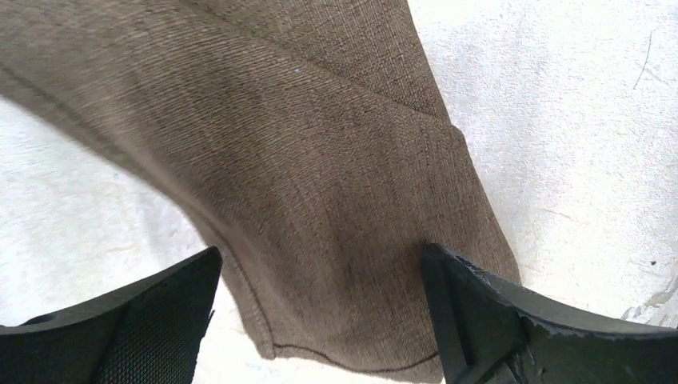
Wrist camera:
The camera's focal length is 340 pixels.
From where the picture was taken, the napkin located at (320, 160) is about thirteen centimetres away.
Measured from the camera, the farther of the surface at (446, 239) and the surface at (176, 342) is the surface at (446, 239).
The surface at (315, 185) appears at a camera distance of fourteen centimetres.
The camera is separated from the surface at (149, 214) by fifteen centimetres.
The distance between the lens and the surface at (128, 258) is sixteen centimetres.
